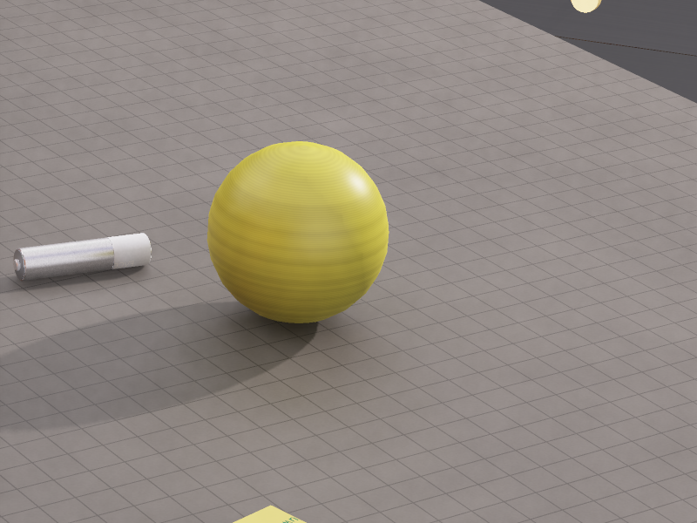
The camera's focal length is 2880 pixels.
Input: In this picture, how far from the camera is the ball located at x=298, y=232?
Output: 87.1 centimeters
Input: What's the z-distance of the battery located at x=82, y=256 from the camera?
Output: 92.1 centimeters
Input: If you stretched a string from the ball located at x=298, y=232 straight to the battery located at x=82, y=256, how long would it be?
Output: 8.6 centimeters
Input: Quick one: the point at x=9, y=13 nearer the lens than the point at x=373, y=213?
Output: no
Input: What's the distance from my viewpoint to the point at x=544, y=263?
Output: 96.5 centimeters
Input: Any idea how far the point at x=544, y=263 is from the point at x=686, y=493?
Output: 16.3 centimeters
